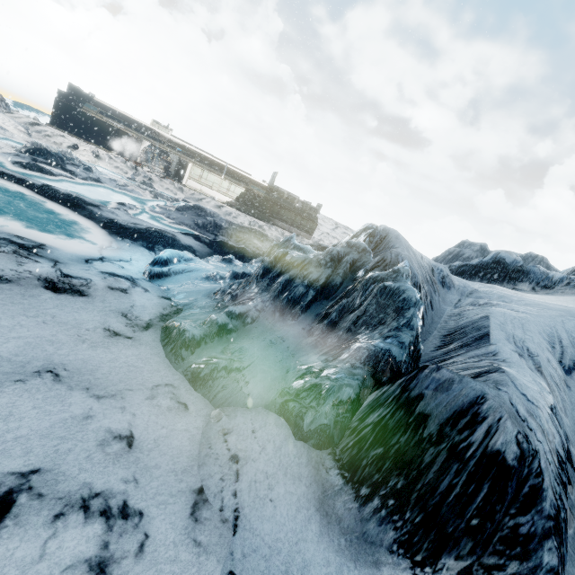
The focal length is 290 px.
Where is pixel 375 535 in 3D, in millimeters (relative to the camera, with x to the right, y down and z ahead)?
(1250, 3544, 4102)

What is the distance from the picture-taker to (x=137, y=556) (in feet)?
10.8

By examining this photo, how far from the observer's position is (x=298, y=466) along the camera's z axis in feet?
16.1

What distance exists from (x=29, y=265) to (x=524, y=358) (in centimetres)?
1177

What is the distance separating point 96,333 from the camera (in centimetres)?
648

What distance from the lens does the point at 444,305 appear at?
9.66m

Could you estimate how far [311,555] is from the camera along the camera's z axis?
12.8 ft

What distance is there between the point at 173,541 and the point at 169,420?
194 cm

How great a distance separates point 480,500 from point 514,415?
1163mm

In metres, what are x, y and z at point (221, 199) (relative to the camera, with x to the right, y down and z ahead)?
(-8.51, -11.29, 37.06)

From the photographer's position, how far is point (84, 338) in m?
6.21

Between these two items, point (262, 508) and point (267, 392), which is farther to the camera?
point (267, 392)

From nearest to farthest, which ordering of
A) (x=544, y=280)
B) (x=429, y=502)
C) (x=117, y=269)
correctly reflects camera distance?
(x=429, y=502) < (x=117, y=269) < (x=544, y=280)

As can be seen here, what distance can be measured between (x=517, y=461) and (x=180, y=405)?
17.8ft

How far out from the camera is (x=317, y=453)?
517cm

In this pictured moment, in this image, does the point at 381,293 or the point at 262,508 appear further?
the point at 381,293

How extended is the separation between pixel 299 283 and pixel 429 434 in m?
4.67

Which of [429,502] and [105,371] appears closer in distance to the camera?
[429,502]

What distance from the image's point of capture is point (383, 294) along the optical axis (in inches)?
254

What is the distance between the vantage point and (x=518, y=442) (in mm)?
3637

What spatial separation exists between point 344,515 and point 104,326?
6.25m

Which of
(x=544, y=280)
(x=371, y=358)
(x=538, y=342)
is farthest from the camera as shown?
(x=544, y=280)

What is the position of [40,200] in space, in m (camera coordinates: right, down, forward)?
(-11.13, -3.91, 12.98)
